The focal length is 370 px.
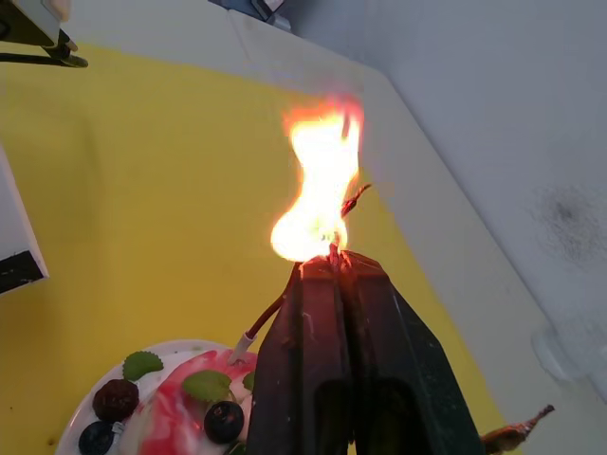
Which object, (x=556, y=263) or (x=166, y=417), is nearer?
(x=166, y=417)

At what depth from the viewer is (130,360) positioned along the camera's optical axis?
183 mm

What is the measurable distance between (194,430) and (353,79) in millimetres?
604

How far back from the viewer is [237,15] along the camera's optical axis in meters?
0.523

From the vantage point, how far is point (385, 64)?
73.9cm

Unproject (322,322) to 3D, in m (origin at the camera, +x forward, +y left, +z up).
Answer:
(0.066, -0.003, -0.018)

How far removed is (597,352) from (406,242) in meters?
0.253

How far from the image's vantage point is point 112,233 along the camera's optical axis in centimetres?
24.1

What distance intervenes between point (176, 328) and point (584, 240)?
544 millimetres

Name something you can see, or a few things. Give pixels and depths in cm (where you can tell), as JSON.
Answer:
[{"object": "candle", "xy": [268, 317]}, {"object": "flame", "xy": [319, 190]}, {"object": "burning match", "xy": [334, 251], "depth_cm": 9.5}]

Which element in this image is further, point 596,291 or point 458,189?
point 458,189

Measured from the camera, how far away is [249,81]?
1.456 feet

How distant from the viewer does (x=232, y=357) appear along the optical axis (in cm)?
16.7

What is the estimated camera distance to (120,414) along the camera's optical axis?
0.537ft

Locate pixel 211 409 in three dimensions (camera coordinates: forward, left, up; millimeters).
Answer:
(139, 35, -70)

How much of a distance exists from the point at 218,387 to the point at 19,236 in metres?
0.093

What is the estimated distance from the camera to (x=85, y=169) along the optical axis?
25.5 centimetres

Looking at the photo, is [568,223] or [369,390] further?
[568,223]
